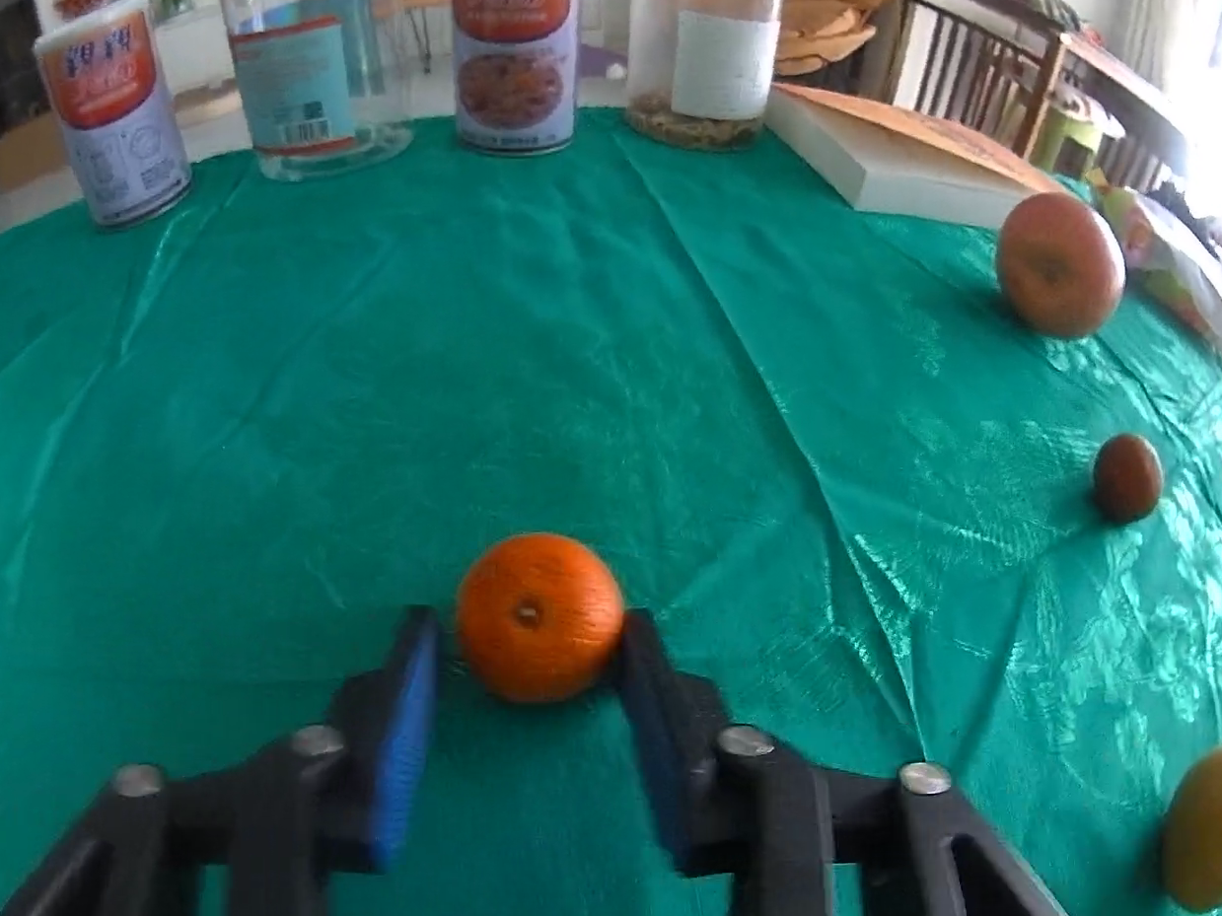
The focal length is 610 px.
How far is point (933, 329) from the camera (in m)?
0.197
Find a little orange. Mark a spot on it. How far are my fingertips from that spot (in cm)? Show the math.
Where the fingertips would meet: pixel (524, 627), depth: about 13.1 cm
Little orange: pixel (540, 609), depth: about 10.9 cm
Ahead = object depth - fingertip depth = 10.9 - 13.1 = -2.2 cm
Right of the fingertips: about 0.3 cm
Down from the fingertips: about -0.9 cm
Straight-line distance = sqrt(ahead^2 + right^2 + down^2) = sqrt((-2.2)^2 + 0.3^2 + (-0.9)^2) = 2.4 cm
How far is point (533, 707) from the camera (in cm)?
12.0
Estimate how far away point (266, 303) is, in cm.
20.4
